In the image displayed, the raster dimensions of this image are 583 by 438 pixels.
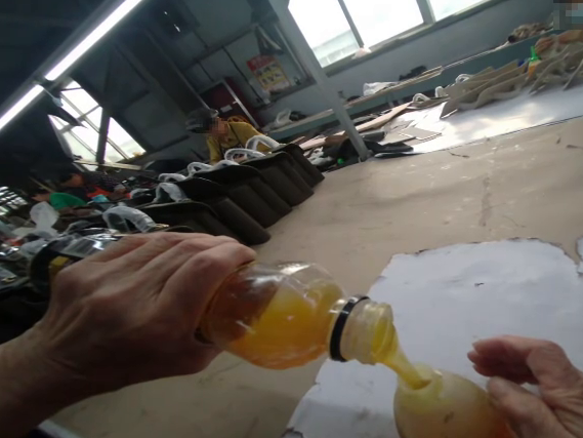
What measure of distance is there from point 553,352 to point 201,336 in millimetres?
179

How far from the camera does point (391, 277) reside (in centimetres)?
39.8

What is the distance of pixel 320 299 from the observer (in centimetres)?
15.6

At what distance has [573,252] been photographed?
0.288 metres

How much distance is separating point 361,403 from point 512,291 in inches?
7.63

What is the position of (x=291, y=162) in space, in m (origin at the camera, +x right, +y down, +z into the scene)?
(0.008, -0.198, 0.903)

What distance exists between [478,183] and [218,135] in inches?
85.56

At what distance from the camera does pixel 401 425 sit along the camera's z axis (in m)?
0.168

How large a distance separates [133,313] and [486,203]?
498 millimetres

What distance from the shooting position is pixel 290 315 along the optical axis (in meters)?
0.162

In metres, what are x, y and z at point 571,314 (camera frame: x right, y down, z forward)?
(0.232, 0.105, 0.228)

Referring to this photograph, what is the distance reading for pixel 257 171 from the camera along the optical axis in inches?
32.41

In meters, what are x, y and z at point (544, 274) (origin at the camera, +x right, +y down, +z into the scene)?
(0.250, 0.072, 0.280)

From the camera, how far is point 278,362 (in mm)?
163

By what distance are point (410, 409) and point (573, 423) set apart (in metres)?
0.076

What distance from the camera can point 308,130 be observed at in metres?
4.651

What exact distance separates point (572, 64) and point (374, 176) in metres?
0.989

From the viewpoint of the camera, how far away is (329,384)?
281 millimetres
